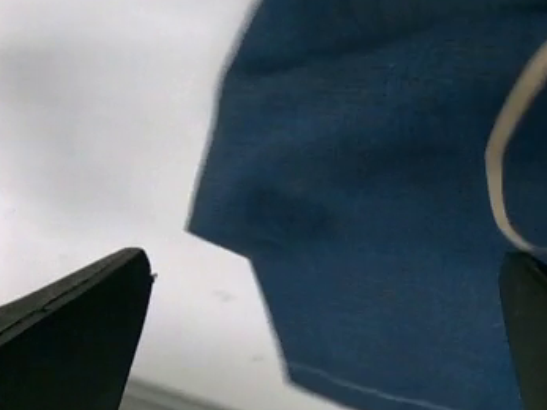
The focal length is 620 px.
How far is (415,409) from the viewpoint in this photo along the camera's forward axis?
0.949 feet

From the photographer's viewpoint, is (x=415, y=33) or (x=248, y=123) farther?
(x=248, y=123)

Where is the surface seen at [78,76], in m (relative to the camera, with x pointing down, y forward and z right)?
(-0.064, 0.318, -0.096)

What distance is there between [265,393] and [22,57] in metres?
0.22

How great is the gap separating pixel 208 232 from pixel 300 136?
84 millimetres

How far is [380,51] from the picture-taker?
0.22m

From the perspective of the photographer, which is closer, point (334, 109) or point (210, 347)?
point (334, 109)

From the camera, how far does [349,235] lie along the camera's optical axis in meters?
0.26

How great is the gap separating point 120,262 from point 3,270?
34.4 cm

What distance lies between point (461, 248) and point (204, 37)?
13.7cm

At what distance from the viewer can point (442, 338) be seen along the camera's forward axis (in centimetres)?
26.0

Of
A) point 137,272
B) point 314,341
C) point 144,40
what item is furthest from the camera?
point 314,341

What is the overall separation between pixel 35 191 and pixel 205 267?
12.5 cm

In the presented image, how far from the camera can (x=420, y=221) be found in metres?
0.24

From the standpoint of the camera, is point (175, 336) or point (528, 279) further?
point (175, 336)

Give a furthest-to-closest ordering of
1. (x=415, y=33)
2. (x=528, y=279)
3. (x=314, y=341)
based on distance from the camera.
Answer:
(x=314, y=341) > (x=415, y=33) > (x=528, y=279)

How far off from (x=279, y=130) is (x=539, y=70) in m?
0.11

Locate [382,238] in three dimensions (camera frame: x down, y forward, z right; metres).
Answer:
(0.014, 0.254, 0.045)

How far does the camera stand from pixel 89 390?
0.402ft

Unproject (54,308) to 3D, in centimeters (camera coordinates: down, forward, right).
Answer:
(1.7, 10.9, -3.7)

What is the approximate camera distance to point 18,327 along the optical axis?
101mm

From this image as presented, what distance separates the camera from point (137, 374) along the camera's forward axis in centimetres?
41.3

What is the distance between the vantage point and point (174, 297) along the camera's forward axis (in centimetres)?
35.6
